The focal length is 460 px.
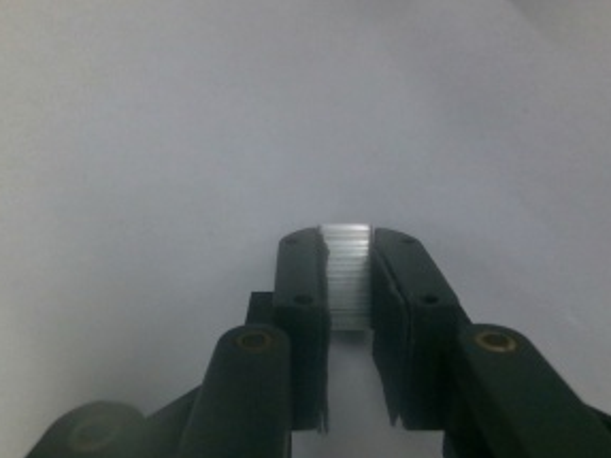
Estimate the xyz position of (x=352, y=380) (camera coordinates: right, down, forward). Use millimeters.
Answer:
(11, 37, 112)

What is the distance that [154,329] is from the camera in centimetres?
11.5

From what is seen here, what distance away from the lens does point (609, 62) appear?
0.124 meters

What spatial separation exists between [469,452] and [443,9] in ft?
0.369

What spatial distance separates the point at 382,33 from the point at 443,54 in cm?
1.8

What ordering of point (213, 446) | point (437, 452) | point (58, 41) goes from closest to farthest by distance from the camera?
point (213, 446), point (437, 452), point (58, 41)

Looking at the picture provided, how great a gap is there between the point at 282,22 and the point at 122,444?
112 mm

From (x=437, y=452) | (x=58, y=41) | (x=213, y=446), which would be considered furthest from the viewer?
(x=58, y=41)

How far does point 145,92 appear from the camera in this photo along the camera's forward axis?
12.6cm

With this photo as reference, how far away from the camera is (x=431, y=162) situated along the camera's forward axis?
121mm

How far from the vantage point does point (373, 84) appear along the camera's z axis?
0.125 meters

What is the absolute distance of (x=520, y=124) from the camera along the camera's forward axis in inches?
4.79

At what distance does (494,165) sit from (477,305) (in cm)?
3.7

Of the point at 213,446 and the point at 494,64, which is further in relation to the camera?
the point at 494,64

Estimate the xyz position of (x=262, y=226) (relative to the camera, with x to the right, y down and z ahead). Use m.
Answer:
(-0.011, -0.001, 0.119)

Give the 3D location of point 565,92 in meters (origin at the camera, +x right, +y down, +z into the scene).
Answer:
(0.069, -0.036, 0.123)

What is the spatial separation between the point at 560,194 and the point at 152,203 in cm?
10.5

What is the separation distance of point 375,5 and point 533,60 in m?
0.045

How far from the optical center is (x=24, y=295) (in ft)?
0.386

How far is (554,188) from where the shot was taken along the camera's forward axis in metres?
0.118

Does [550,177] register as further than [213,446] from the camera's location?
Yes

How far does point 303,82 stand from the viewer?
12.5cm
